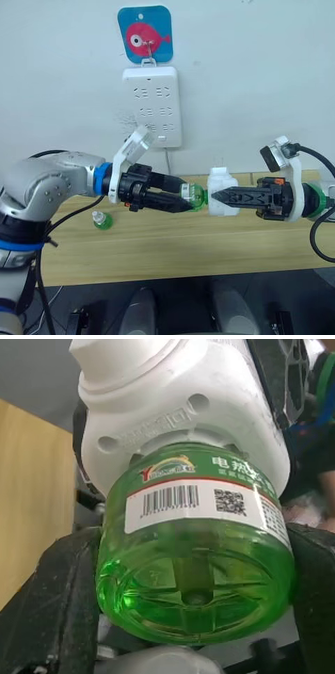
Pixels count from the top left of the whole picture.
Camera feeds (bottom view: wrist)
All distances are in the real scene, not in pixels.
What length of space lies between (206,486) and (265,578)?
21mm

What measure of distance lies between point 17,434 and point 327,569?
1.573 ft

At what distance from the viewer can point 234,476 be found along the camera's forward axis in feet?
0.287

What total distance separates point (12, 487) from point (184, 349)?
376mm

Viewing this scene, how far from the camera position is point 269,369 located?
0.387 ft

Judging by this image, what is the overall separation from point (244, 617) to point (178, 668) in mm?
356

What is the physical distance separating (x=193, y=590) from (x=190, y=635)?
0.015 m

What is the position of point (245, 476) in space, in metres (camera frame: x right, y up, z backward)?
(0.017, 0.006, -0.090)

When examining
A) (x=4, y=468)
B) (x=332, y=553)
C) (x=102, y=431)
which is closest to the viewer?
(x=332, y=553)

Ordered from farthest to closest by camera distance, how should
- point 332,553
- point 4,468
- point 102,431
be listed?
point 4,468 > point 102,431 > point 332,553

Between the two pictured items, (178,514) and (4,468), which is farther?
(4,468)

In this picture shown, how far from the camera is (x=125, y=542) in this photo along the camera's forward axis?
79mm

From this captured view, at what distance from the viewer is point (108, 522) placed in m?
0.089

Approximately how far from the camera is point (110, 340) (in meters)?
0.094

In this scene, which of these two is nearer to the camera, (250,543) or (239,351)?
(250,543)

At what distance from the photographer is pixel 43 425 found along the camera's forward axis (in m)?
0.539

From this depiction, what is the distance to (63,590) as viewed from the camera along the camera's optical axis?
2.72 inches

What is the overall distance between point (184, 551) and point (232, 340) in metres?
0.061

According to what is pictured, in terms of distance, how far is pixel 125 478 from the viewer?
0.091 metres

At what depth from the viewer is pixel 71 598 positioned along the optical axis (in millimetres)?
68

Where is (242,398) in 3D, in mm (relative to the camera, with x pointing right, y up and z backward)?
(18, 26, -100)

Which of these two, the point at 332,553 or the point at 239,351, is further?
the point at 239,351

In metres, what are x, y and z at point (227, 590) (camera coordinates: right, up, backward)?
(0.012, -0.017, -0.086)
